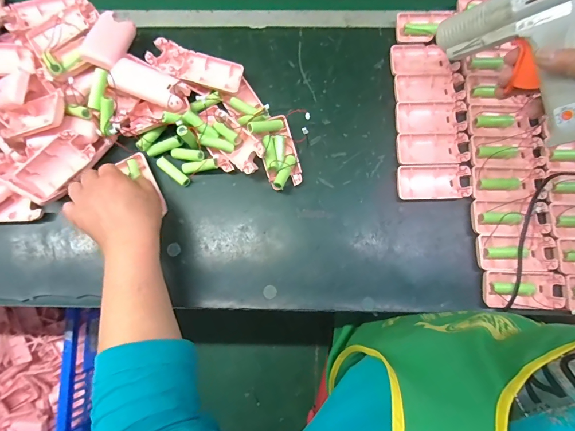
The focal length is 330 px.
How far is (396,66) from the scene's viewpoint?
0.47 meters

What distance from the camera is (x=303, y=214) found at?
43.9cm

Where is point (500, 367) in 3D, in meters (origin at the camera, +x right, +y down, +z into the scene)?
(0.168, 0.120, 0.249)

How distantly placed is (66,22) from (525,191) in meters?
0.66

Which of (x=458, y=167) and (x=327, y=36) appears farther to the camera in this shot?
(x=327, y=36)

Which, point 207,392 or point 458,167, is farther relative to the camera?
point 207,392

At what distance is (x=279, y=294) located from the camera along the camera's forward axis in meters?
0.42

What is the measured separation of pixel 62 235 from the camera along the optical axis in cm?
45.5

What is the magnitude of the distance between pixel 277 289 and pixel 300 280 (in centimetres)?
3.1

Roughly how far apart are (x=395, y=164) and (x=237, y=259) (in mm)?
249

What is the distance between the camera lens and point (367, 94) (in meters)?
0.47

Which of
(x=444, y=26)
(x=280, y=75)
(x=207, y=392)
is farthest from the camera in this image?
(x=207, y=392)

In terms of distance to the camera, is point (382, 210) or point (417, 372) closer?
point (417, 372)

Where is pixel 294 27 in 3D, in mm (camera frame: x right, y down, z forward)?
(13, -286, 500)

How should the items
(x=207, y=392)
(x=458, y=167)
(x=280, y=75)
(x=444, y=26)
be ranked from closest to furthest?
1. (x=444, y=26)
2. (x=458, y=167)
3. (x=280, y=75)
4. (x=207, y=392)

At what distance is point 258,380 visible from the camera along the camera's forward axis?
1026 mm

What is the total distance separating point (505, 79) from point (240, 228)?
36.1 cm

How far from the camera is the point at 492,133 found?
17.27 inches

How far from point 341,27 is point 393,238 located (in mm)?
332

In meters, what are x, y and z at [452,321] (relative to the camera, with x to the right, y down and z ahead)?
(0.184, 0.118, 0.353)

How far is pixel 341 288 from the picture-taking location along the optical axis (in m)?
0.41

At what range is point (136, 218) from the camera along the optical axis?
371 millimetres

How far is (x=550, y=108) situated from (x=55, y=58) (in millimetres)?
595
